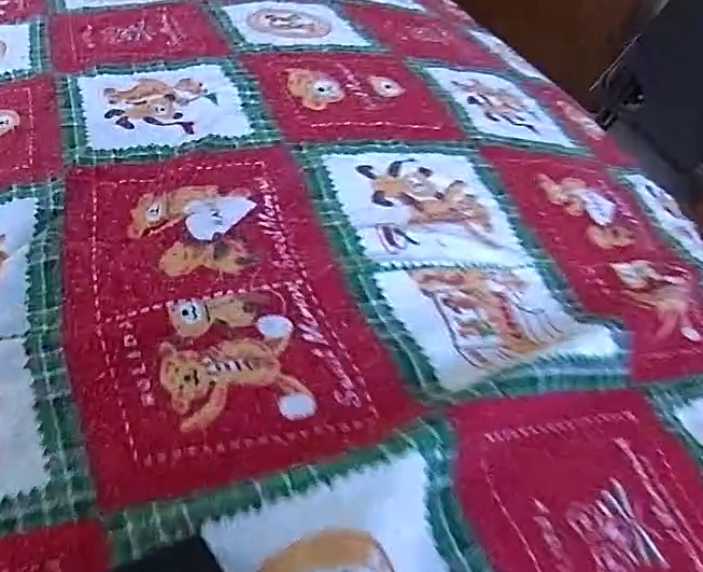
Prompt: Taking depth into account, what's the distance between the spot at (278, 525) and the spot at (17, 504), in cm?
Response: about 7.1 centimeters

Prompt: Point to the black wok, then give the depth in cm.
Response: no black wok in view

